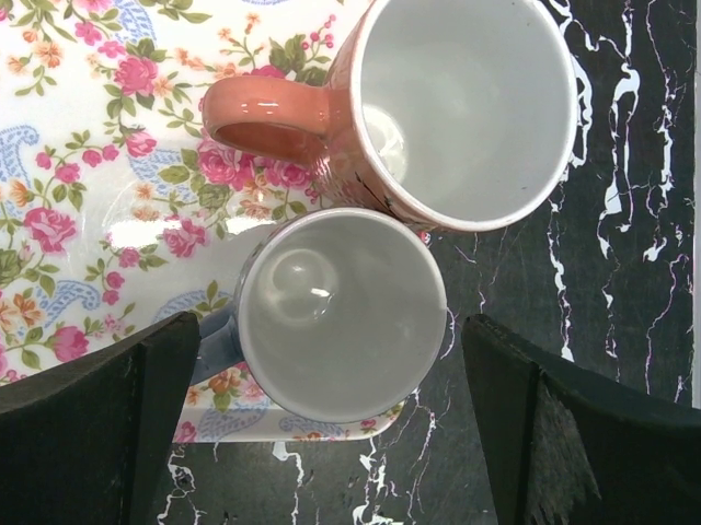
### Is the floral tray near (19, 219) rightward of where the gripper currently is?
Nope.

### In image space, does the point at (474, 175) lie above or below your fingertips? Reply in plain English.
In the camera image, the point at (474, 175) is above the fingertips.

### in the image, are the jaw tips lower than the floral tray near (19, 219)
Yep.

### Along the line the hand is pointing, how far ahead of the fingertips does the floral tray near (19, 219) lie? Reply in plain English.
In the pointing direction, the distance still to close between the jaws and the floral tray near (19, 219) is 6cm.

